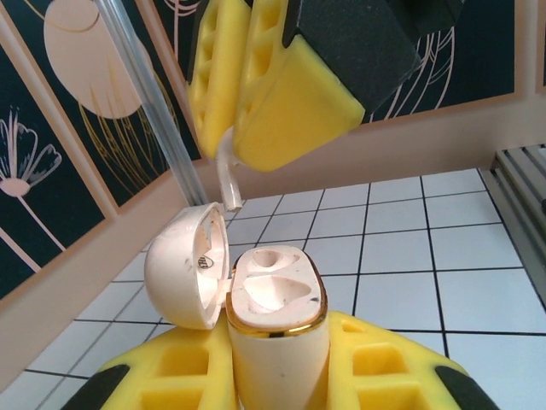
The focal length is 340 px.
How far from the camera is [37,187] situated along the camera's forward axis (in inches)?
22.65

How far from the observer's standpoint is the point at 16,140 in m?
0.55

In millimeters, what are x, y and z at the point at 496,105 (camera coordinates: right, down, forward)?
(428, -193, 636)

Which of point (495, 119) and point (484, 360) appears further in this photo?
point (495, 119)

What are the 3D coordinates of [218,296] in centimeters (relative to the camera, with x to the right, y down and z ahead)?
(-1.2, 2.0, 7.6)

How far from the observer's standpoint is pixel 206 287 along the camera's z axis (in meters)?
0.07

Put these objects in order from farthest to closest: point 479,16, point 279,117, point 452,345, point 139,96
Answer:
point 139,96, point 479,16, point 452,345, point 279,117

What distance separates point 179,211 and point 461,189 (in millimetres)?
667

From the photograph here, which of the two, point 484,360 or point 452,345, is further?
point 452,345

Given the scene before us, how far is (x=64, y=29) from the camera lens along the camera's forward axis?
65.8 centimetres

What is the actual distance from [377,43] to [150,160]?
809 mm

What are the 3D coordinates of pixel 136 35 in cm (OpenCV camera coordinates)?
(-31.4, -40.0, 78.1)

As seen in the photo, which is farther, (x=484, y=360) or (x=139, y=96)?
(x=139, y=96)

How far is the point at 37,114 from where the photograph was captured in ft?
1.94

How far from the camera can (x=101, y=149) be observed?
0.70 metres

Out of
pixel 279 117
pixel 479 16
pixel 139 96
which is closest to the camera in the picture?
pixel 279 117

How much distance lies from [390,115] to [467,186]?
8.42 inches

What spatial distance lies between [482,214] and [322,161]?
1.214 feet

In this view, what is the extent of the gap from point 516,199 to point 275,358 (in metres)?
0.61

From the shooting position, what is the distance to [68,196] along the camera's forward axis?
627 mm

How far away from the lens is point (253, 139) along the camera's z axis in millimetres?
101

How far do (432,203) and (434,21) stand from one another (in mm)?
517

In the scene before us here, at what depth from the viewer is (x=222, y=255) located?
9.0 cm
